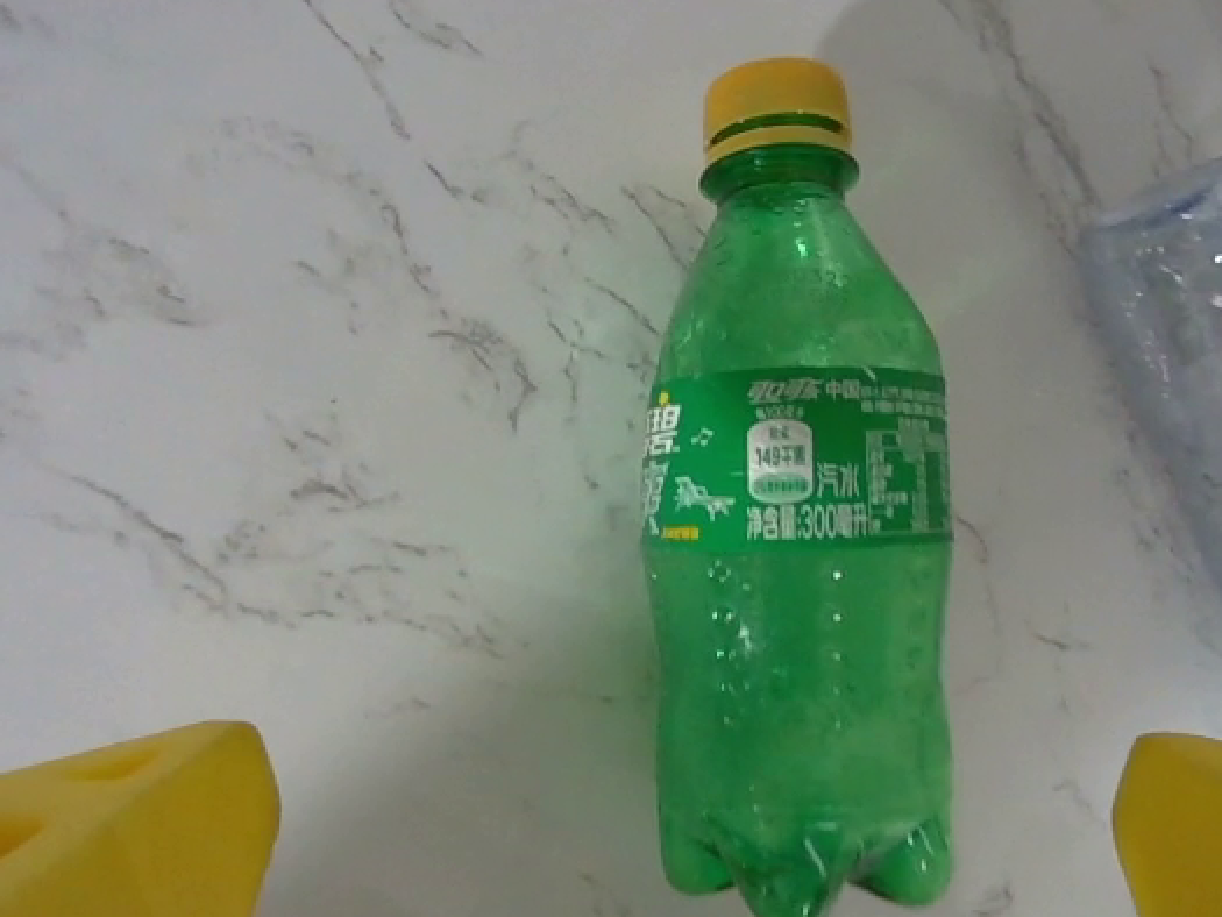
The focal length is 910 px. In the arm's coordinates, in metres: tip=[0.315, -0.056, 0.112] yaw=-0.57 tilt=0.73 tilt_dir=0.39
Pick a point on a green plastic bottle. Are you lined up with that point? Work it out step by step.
Green plastic bottle: pixel (794, 450)
Spot straight below the gripper: (472, 662)
Gap right in the picture ~ 0.040 m
Gap up in the picture ~ 0.041 m
Picture right, in the arm's axes = (cos(yaw), sin(yaw)) = (cos(-0.57), sin(-0.57)) = (0.842, -0.540)
Picture up, in the arm's axes = (-sin(yaw), cos(yaw)) = (0.540, 0.842)
Move = gap right * picture right + gap up * picture up = 0.040 * (0.842, -0.540) + 0.041 * (0.540, 0.842) = (0.056, 0.013) m
Target = tip + move = (0.315, -0.056) + (0.056, 0.013) = (0.371, -0.043) m
Distance to move = sqrt(0.056**2 + 0.013**2) = 0.057 m
Lined up (within 0.02 m)? 0.057 >= 0.02, so no
